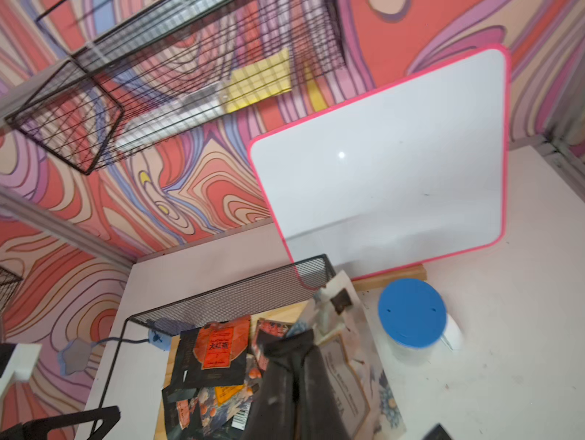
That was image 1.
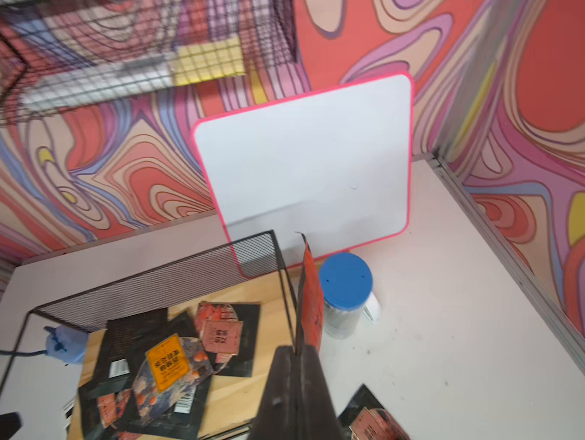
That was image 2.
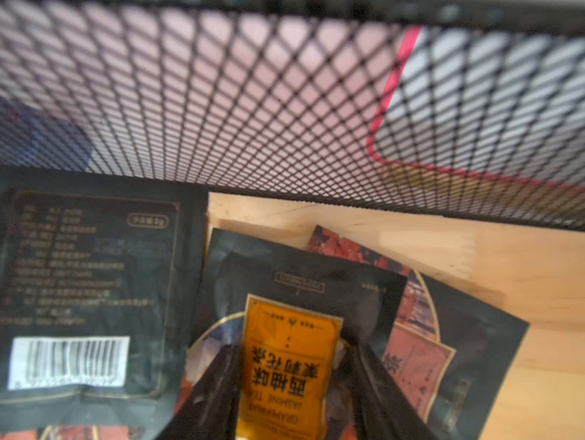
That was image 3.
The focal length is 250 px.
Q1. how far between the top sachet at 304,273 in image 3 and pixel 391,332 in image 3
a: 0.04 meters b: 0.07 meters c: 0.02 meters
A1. a

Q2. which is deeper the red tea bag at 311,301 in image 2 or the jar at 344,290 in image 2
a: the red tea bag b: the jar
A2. b

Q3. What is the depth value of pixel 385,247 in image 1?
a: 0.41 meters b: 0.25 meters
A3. a

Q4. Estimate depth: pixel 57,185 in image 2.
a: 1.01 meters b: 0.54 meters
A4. b

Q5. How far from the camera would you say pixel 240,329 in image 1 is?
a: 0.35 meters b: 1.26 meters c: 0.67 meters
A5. a

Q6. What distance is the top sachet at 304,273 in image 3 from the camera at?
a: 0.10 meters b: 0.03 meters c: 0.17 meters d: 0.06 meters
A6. a

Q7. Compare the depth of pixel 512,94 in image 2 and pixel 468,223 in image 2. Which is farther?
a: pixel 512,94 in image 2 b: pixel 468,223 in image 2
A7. b

